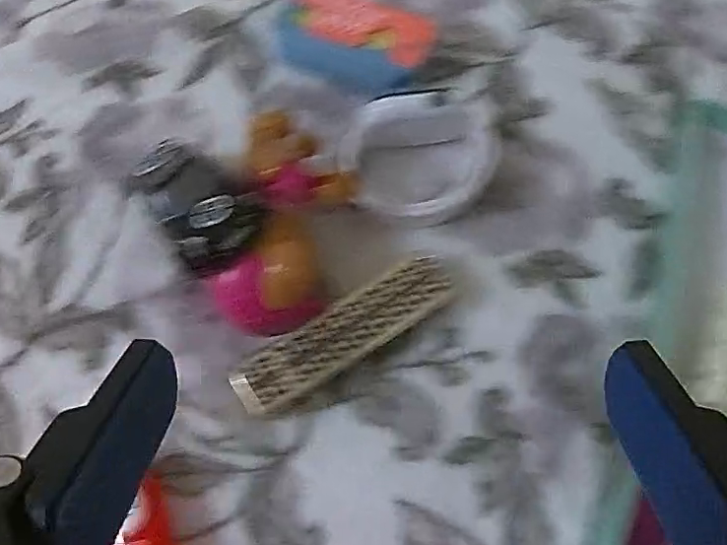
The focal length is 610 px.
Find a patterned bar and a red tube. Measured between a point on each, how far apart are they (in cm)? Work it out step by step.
Patterned bar: pixel (346, 346), depth ≈ 20.0 cm
Red tube: pixel (144, 533), depth ≈ 16.3 cm
Difference in the image plane ≈ 8.9 cm
Depth difference = 20.0 - 16.3 = 3.7 cm
Total distance = sqrt(difference in the image plane^2 + depth difference^2) = sqrt(8.9^2 + 3.7^2) = 9.6 cm
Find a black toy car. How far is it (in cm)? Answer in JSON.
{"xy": [193, 203], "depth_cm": 19.1}
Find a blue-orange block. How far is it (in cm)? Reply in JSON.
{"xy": [356, 35], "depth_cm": 25.3}
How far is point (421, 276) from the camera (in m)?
0.210
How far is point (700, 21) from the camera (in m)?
0.286
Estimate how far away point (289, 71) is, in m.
0.268
